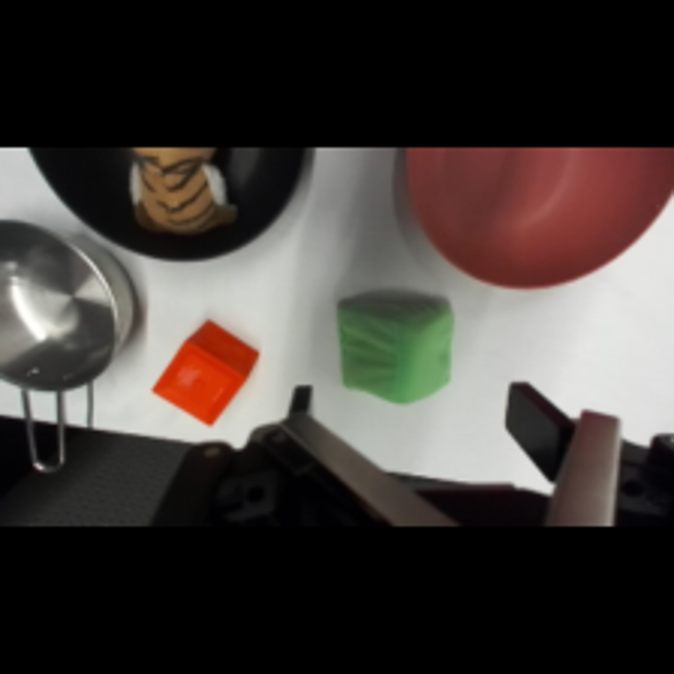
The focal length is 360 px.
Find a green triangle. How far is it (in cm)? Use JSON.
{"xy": [395, 344], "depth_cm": 28.7}
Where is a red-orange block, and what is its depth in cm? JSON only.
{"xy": [206, 371], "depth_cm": 28.9}
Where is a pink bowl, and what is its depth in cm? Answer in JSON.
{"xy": [534, 212], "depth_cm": 28.6}
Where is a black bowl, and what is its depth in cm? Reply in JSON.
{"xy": [94, 197], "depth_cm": 24.9}
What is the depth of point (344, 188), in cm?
28.7
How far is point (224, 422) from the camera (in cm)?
36.2
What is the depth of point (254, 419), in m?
0.36
